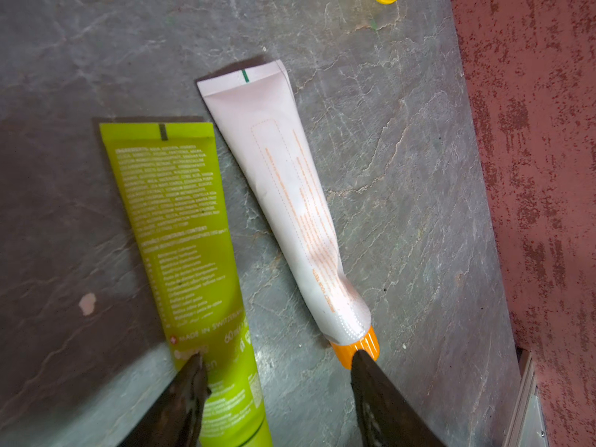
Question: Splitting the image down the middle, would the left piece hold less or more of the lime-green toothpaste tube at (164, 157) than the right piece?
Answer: more

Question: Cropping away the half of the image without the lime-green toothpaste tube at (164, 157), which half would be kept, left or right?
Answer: left

